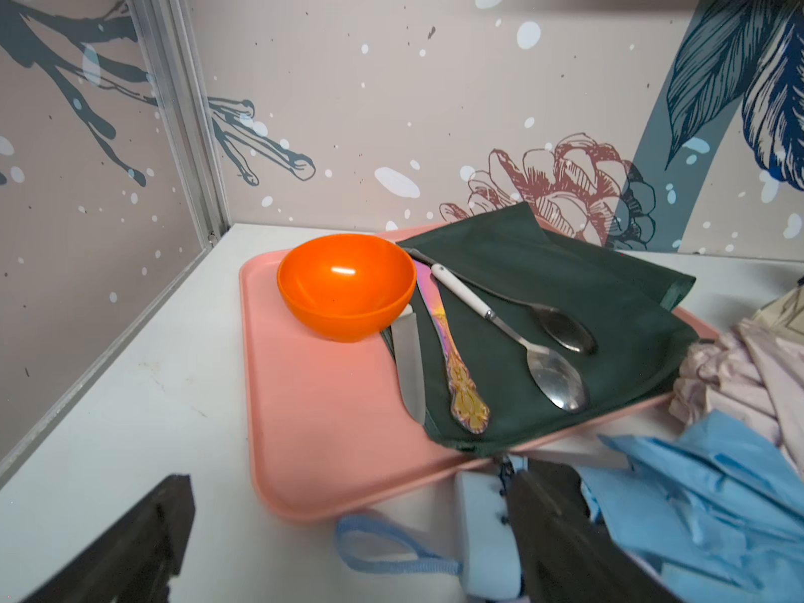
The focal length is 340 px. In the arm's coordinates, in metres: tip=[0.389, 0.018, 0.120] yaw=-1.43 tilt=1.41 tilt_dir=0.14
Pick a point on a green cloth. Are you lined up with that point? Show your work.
Green cloth: pixel (553, 292)
Spot straight below the gripper: below the image
Offset right in the image ≈ 0.190 m
Offset up in the image ≈ 0.210 m
Image right, in the arm's axes = (cos(yaw), sin(yaw)) = (cos(-1.43), sin(-1.43)) = (0.140, -0.990)
Image up, in the arm's axes = (-sin(yaw), cos(yaw)) = (0.990, 0.140)
Move = offset right · image right + offset up · image up = 0.190 · (0.140, -0.990) + 0.210 · (0.990, 0.140) = (0.235, -0.159) m
New position = tip + move = (0.389, 0.018) + (0.235, -0.159) = (0.624, -0.141) m
Distance to move = √(0.235² + (-0.159)²) = 0.284 m
Lined up (within 0.02 m)? 0.284 ≥ 0.02, so no
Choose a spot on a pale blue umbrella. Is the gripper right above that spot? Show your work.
Pale blue umbrella: pixel (711, 511)
Spot straight below the gripper: below the image
Offset right in the image ≈ 0.152 m
Offset up in the image ≈ 0.017 m
Image right, in the arm's axes = (cos(yaw), sin(yaw)) = (cos(-1.43), sin(-1.43)) = (0.140, -0.990)
Image up, in the arm's axes = (-sin(yaw), cos(yaw)) = (0.990, 0.140)
Move = offset right · image right + offset up · image up = 0.152 · (0.140, -0.990) + 0.017 · (0.990, 0.140) = (0.038, -0.148) m
New position = tip + move = (0.389, 0.018) + (0.038, -0.148) = (0.427, -0.130) m
Distance to move = √(0.038² + (-0.148)²) = 0.153 m
Lined up (within 0.02 m)? 0.153 ≥ 0.02, so no
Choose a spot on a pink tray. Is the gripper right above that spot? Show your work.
Pink tray: pixel (319, 418)
Spot straight below the gripper: below the image
Offset right in the image ≈ -0.023 m
Offset up in the image ≈ 0.096 m
Image right, in the arm's axes = (cos(yaw), sin(yaw)) = (cos(-1.43), sin(-1.43)) = (0.140, -0.990)
Image up, in the arm's axes = (-sin(yaw), cos(yaw)) = (0.990, 0.140)
Move = offset right · image right + offset up · image up = -0.023 · (0.140, -0.990) + 0.096 · (0.990, 0.140) = (0.092, 0.036) m
New position = tip + move = (0.389, 0.018) + (0.092, 0.036) = (0.481, 0.054) m
Distance to move = √(0.092² + 0.036²) = 0.099 m
Lined up (within 0.02 m)? 0.099 ≥ 0.02, so no
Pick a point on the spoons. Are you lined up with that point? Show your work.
Spoons: pixel (553, 377)
Spot straight below the gripper: below the image
Offset right in the image ≈ 0.149 m
Offset up in the image ≈ 0.121 m
Image right, in the arm's axes = (cos(yaw), sin(yaw)) = (cos(-1.43), sin(-1.43)) = (0.140, -0.990)
Image up, in the arm's axes = (-sin(yaw), cos(yaw)) = (0.990, 0.140)
Move = offset right · image right + offset up · image up = 0.149 · (0.140, -0.990) + 0.121 · (0.990, 0.140) = (0.141, -0.131) m
New position = tip + move = (0.389, 0.018) + (0.141, -0.131) = (0.530, -0.113) m
Distance to move = √(0.141² + (-0.131)²) = 0.192 m
Lined up (within 0.02 m)? 0.192 ≥ 0.02, so no
